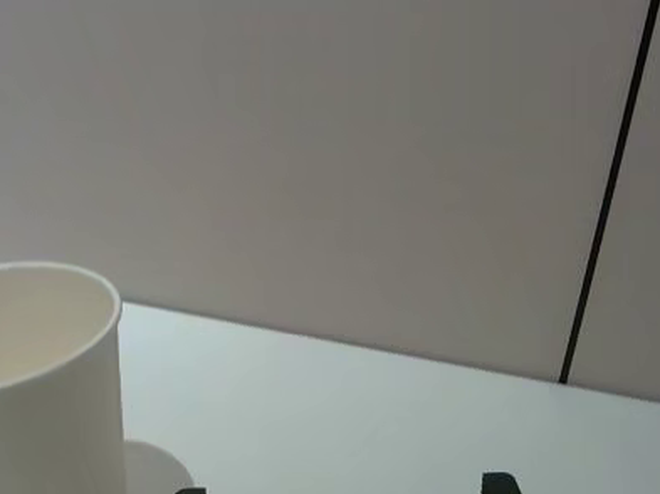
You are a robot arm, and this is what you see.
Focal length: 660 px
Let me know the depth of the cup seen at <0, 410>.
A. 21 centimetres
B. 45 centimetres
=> A
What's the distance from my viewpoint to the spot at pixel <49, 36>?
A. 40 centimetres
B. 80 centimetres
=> A
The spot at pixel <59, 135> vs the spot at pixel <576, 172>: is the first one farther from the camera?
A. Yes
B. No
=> A
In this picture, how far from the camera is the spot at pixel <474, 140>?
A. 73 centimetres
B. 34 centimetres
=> B
